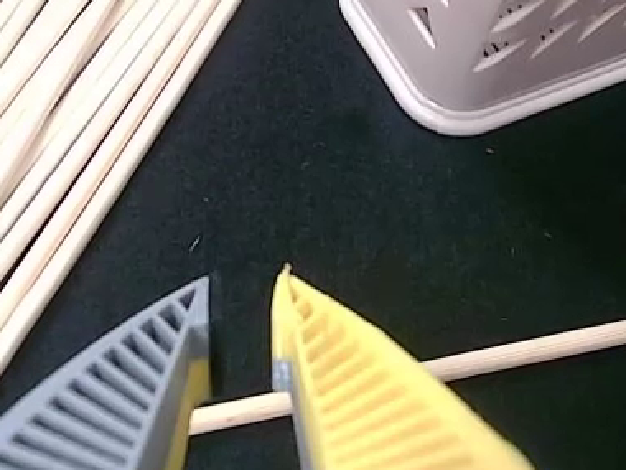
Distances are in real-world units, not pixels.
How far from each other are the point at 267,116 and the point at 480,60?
63 millimetres

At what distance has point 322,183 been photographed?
211mm

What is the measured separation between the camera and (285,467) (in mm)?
179

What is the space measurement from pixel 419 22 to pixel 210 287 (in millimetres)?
91

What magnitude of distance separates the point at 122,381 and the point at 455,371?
10.7cm

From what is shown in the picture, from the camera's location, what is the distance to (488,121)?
220 millimetres

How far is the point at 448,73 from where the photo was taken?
203mm

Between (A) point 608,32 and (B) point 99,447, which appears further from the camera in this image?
(A) point 608,32

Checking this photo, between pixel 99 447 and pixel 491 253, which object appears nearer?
pixel 99 447

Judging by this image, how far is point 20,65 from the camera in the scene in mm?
217

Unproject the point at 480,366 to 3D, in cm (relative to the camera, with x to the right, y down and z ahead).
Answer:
(4.0, 3.2, 18.9)

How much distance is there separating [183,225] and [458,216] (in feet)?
0.248

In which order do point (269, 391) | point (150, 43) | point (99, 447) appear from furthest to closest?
point (150, 43) → point (269, 391) → point (99, 447)

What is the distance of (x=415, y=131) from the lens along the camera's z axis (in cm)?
22.1

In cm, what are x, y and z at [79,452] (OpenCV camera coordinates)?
(-2.7, 2.5, 8.7)

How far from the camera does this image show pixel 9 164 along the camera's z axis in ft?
0.654

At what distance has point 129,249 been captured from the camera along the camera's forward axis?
0.650ft

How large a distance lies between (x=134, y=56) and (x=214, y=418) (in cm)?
11.1

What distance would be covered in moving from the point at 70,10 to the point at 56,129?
45 mm

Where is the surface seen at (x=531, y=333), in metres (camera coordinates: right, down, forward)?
(0.055, 0.024, 0.197)

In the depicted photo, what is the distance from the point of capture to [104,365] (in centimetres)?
10.4

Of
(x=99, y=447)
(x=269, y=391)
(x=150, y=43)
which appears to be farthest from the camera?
(x=150, y=43)

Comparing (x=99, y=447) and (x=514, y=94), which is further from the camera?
(x=514, y=94)
